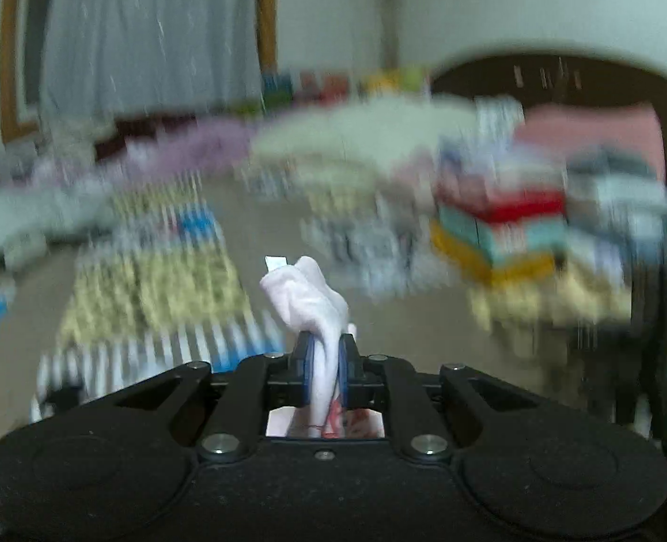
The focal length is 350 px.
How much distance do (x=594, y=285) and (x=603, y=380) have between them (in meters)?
0.20

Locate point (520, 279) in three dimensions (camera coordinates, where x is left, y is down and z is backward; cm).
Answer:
(-31.1, 1.6, -52.7)

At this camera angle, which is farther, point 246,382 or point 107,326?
point 107,326

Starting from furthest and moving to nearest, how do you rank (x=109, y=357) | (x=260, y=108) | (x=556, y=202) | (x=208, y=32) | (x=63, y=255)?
(x=260, y=108) > (x=208, y=32) > (x=63, y=255) > (x=556, y=202) > (x=109, y=357)

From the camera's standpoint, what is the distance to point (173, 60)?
1311 millimetres

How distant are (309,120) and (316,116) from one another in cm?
3.3

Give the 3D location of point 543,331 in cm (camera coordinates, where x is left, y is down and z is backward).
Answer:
(-29.7, 8.8, -43.1)

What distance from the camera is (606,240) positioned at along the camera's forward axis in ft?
1.47

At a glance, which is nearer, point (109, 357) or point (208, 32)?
point (109, 357)

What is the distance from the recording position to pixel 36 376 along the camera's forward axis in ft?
1.06

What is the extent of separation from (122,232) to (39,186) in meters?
0.68

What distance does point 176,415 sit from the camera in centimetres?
6.6

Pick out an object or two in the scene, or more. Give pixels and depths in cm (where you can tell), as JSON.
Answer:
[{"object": "dark headboard", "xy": [560, 77], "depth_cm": 92.8}, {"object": "pale pink garment", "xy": [309, 294]}, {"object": "bed", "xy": [434, 324], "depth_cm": 45.9}]

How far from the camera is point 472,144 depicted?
0.51 metres

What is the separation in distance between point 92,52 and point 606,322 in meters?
1.99

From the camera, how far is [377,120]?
3.526 feet

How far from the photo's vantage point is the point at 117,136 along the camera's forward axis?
4.063 ft

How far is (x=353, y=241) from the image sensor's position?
0.69 metres
